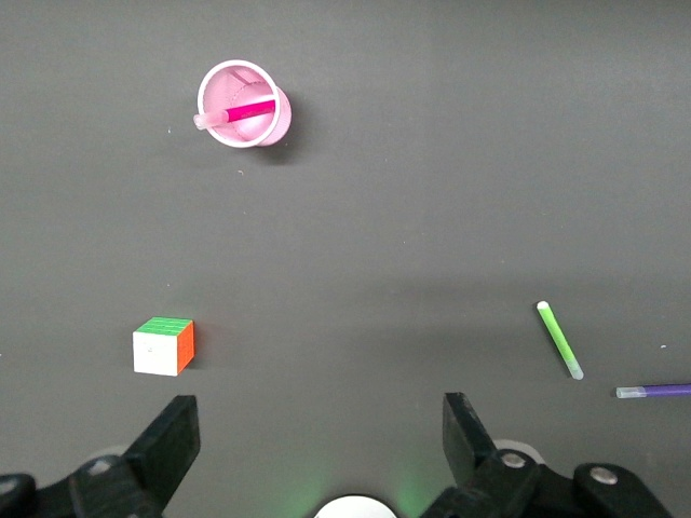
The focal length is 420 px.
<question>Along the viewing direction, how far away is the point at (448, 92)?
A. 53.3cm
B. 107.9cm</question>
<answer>A</answer>
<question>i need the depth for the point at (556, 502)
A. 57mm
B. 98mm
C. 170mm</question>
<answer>B</answer>
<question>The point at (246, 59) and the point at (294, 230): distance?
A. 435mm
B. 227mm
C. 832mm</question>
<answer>B</answer>
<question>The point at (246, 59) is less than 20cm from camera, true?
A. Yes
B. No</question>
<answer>B</answer>
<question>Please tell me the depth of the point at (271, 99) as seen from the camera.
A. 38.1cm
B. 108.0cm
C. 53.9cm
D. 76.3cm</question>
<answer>C</answer>
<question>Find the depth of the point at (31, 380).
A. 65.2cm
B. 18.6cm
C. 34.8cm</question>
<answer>A</answer>
